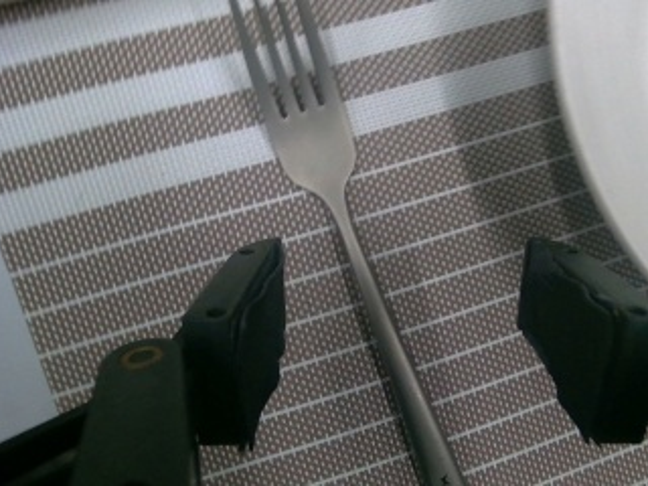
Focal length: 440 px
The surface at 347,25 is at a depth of 14 cm.
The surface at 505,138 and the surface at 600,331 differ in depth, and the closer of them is the surface at 600,331.
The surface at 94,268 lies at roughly 14 cm from the camera.
